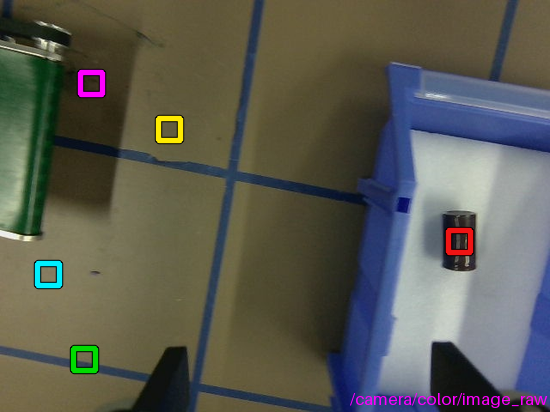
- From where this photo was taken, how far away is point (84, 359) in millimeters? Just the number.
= 436
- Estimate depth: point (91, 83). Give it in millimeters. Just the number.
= 388
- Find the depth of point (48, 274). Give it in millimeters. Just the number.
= 420
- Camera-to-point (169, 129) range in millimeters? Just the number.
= 396
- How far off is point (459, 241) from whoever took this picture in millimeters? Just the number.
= 379
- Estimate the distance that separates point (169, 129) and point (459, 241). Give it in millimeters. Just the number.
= 304
